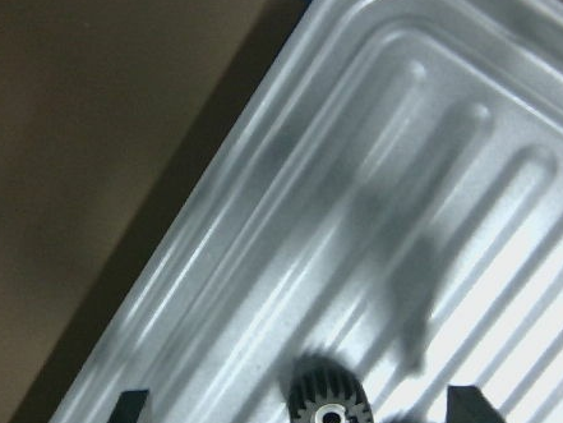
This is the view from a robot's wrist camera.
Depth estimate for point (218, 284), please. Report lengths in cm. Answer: From the viewpoint of this photo, point (218, 284) is 15.7 cm away.
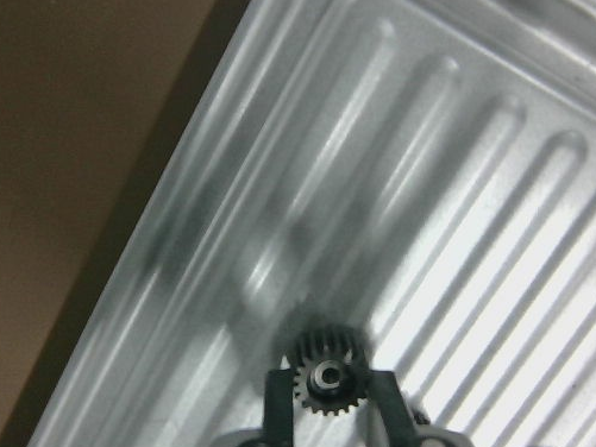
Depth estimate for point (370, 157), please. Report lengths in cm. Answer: From the viewpoint of this photo, point (370, 157) is 14.5 cm away.
